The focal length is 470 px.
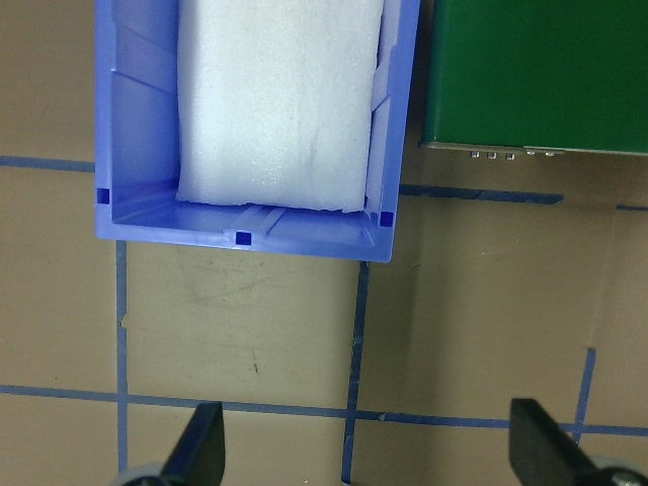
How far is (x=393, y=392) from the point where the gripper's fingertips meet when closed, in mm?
343

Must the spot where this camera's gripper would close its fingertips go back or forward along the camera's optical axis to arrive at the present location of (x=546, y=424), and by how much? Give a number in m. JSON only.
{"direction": "back", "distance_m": 0.035}

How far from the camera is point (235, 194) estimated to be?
417 mm

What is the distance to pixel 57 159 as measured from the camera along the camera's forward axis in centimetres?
44.0

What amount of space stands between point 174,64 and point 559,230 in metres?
0.383

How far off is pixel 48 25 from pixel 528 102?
1.372 ft

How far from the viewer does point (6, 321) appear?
0.471m

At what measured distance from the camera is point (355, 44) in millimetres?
394

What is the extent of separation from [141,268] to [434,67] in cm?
32.7

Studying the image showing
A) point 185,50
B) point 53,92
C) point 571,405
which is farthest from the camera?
point 571,405

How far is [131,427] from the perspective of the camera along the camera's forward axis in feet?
1.621

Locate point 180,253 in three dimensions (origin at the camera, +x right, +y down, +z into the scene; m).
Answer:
(-0.144, 0.011, 0.457)

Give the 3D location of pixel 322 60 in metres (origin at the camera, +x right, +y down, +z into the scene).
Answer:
(-0.005, -0.154, 0.397)

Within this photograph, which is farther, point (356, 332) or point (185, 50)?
point (356, 332)

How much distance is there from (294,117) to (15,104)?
261 millimetres

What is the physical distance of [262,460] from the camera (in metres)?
0.501

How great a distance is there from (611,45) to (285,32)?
25.6cm

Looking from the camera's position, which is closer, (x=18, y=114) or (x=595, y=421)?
(x=18, y=114)

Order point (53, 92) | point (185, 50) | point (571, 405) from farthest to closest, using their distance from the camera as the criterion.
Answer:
1. point (571, 405)
2. point (53, 92)
3. point (185, 50)

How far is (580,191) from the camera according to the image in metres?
0.444

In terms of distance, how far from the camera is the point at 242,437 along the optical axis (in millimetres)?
496

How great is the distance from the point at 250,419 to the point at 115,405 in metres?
0.142

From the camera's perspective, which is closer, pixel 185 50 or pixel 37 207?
pixel 185 50

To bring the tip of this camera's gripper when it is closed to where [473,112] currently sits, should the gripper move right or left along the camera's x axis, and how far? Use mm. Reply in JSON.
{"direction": "right", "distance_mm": 101}

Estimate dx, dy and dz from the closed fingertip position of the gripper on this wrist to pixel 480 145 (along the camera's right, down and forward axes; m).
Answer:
(0.108, -0.135, 0.208)

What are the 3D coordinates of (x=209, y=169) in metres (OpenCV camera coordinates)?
(-0.105, -0.064, 0.412)

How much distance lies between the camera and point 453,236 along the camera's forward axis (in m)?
0.453
